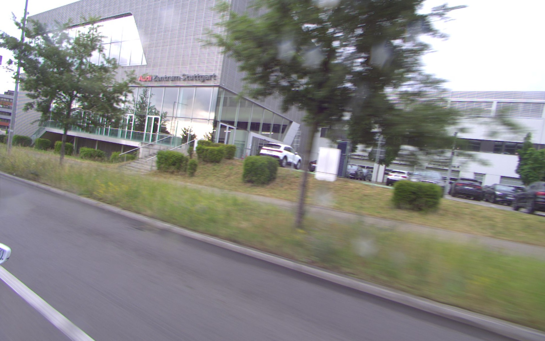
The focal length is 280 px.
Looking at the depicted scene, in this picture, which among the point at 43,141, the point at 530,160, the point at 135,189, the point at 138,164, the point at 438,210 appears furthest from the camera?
the point at 43,141

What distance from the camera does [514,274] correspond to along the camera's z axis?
4831mm

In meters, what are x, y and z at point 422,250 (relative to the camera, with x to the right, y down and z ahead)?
(2.96, 1.39, 5.56)

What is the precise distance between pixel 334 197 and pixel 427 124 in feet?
27.1

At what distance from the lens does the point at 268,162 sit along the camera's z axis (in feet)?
50.1

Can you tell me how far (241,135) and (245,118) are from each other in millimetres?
3298

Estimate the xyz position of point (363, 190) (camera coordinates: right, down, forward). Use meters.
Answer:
(4.53, 0.60, 14.17)

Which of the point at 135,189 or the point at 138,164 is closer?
the point at 135,189

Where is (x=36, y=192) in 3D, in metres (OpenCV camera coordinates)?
(-7.84, 0.47, 9.25)

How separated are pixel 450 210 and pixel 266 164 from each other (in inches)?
342

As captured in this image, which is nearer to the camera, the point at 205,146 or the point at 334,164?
the point at 334,164

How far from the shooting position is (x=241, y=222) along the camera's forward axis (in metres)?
7.01

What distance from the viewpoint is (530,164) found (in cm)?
2337

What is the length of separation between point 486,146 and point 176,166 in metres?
38.3

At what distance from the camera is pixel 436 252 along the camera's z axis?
17.7 feet

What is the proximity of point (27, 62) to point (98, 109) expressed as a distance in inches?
107

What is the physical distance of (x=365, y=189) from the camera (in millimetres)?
14342

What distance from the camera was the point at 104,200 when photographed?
27.8 ft

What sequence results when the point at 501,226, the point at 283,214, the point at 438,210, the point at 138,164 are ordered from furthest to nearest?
the point at 138,164, the point at 438,210, the point at 501,226, the point at 283,214

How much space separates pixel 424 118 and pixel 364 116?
47.3 inches

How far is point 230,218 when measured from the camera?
287 inches

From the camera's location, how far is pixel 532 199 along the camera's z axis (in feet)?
43.5
